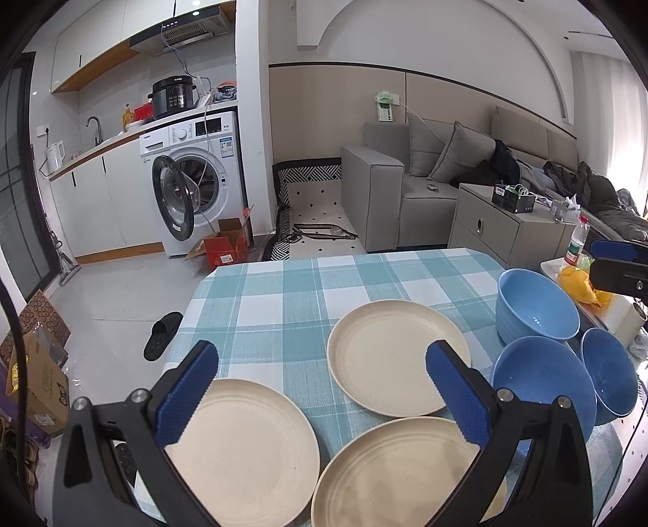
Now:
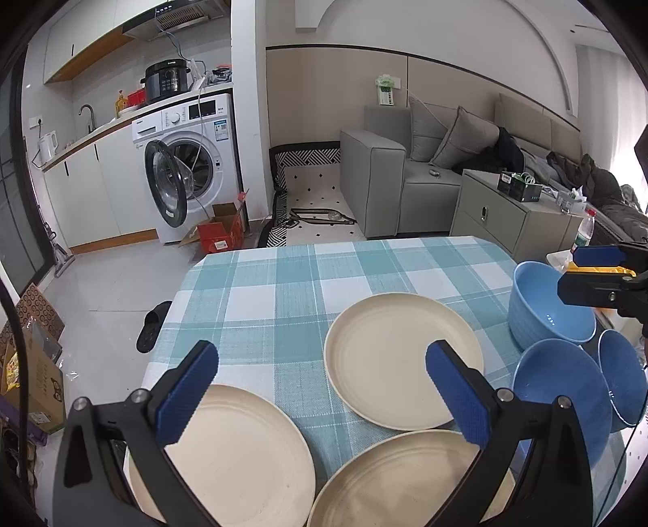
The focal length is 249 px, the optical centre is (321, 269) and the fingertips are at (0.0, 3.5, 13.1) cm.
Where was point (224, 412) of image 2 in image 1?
[237, 404]
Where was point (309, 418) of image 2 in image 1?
[314, 409]
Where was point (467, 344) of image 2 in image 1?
[458, 344]
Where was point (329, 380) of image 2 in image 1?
[332, 376]
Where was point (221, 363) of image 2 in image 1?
[234, 362]
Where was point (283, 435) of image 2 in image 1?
[290, 423]
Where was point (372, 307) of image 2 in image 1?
[369, 312]
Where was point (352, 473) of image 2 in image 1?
[353, 455]
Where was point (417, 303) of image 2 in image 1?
[411, 309]
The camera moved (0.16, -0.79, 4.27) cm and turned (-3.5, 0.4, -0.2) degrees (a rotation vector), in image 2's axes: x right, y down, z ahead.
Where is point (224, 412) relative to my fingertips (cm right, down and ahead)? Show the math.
Same point in image 1: (237, 404)
Lens distortion: too large to triangulate
Depth by eye ≈ 22.3 cm
Right of the camera ≈ -10.6 cm
Down from the camera ≈ 15.5 cm
Offset = (right, down, depth) - fingertips = (-10.6, 15.5, 22.3) - (0.0, 3.5, 13.1) = (-10.6, 12.0, 9.2) cm
Between the fingers? no
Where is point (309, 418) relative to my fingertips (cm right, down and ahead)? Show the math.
Same point in image 1: (314, 409)
Lens distortion: too large to triangulate
Depth by eye ≈ 22.7 cm
Right of the camera ≈ -1.3 cm
Down from the camera ≈ 15.7 cm
Offset = (right, down, depth) - fingertips = (-1.3, 15.7, 22.7) - (0.0, 3.5, 13.1) = (-1.3, 12.2, 9.6) cm
Between the fingers? no
